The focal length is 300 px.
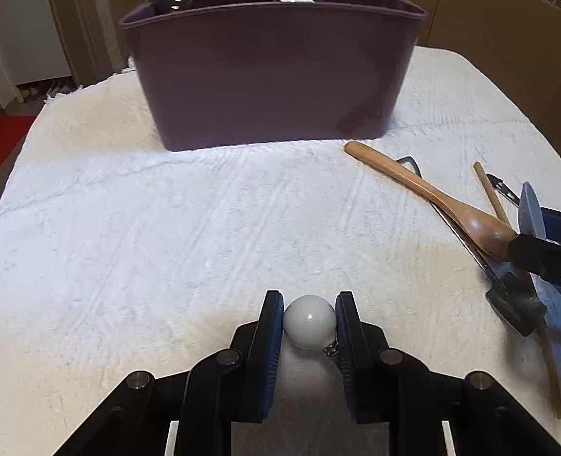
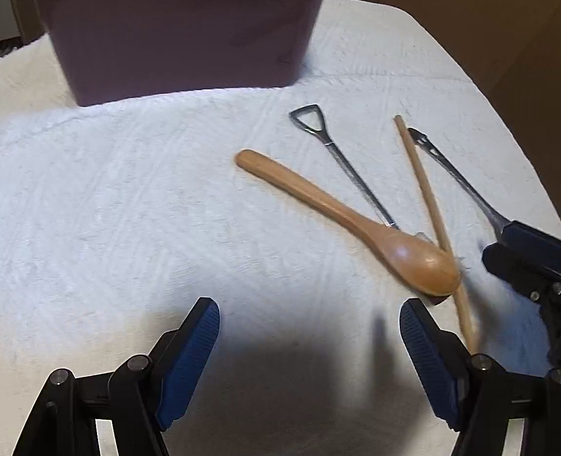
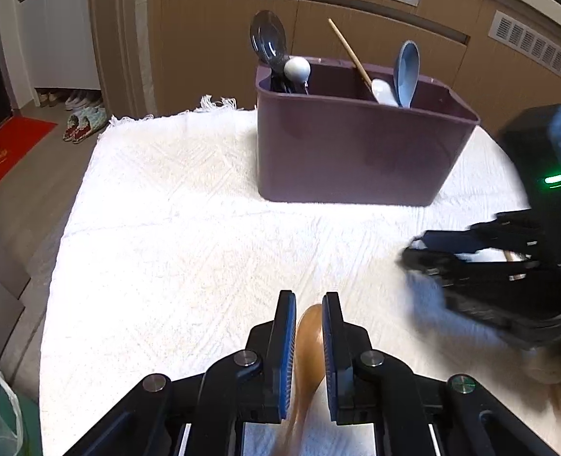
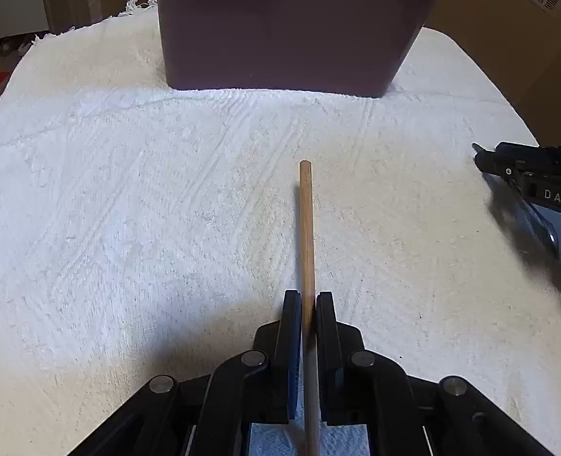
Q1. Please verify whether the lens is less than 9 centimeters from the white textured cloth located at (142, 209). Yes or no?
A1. no

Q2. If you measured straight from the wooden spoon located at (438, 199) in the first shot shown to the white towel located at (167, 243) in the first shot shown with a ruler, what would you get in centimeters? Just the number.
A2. 17.6

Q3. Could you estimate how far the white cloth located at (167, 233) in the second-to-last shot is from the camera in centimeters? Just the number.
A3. 23.7

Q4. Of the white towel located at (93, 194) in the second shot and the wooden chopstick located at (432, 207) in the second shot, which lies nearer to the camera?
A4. white towel

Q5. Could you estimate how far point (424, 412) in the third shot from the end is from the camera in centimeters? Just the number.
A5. 12.6

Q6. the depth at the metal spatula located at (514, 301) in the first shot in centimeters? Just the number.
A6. 14.1

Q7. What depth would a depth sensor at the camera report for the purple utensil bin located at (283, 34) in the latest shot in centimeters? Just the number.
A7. 16.4

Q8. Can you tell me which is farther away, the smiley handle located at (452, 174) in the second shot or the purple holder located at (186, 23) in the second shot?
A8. smiley handle

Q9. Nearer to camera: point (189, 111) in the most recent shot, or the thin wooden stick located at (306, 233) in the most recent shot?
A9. thin wooden stick located at (306, 233) in the most recent shot

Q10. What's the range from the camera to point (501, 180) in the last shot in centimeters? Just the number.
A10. 20.9

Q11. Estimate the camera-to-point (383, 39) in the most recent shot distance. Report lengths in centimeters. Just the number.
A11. 17.1

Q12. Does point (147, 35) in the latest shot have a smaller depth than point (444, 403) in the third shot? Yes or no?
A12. no

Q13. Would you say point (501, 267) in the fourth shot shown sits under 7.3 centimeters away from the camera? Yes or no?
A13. no

